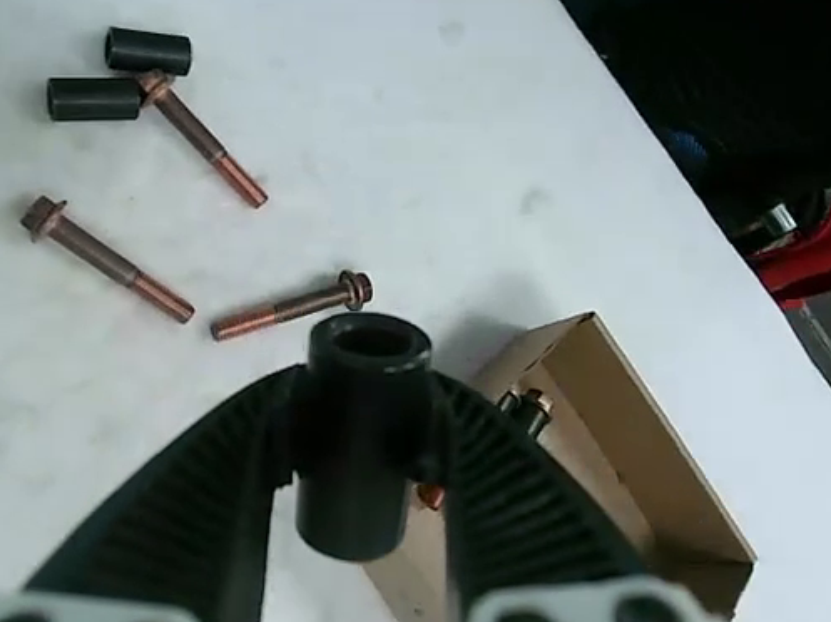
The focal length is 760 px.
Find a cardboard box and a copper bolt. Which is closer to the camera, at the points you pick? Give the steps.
Cardboard box: at (609, 433), depth ≈ 39.2 cm
Copper bolt: at (156, 86), depth ≈ 32.3 cm
Depths: 32.3 < 39.2
Answer: copper bolt
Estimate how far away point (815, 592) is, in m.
0.444
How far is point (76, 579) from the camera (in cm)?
8.2
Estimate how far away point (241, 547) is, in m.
0.091
